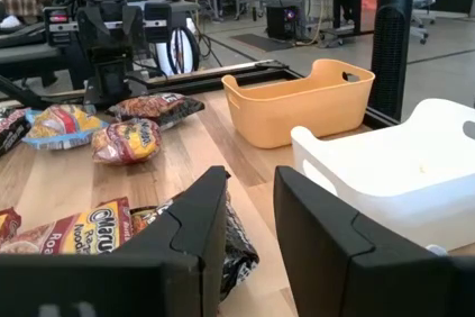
The lateral offset of the white bin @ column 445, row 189 from the gripper fingertips is 166 mm to the right.
Along where the gripper points, the separation between its tips and the white bin is 146 mm.
Aligning the fingers with the white bin, as seen in the wrist camera, takes a vertical move of 92 mm down.
